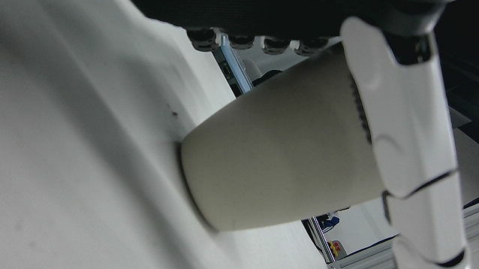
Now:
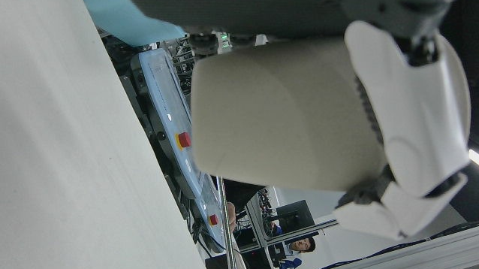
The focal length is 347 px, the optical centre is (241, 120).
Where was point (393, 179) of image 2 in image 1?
on the gripper
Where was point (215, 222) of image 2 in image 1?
hidden
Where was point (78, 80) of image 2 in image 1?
[215, 85]
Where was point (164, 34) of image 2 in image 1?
hidden
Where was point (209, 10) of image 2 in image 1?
on the gripper
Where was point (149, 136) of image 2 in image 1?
hidden
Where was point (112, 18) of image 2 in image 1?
hidden
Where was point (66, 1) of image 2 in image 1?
hidden
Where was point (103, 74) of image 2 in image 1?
[219, 74]
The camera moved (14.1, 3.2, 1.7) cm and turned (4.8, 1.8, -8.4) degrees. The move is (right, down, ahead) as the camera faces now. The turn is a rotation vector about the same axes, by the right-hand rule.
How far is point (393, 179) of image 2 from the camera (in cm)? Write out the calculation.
In image 1: it moves with the camera, so can't triangulate
Estimated depth ≈ 9.3 cm
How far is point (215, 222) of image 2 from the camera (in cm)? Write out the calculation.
In image 1: hidden, so can't triangulate
Estimated depth ≈ 99.1 cm
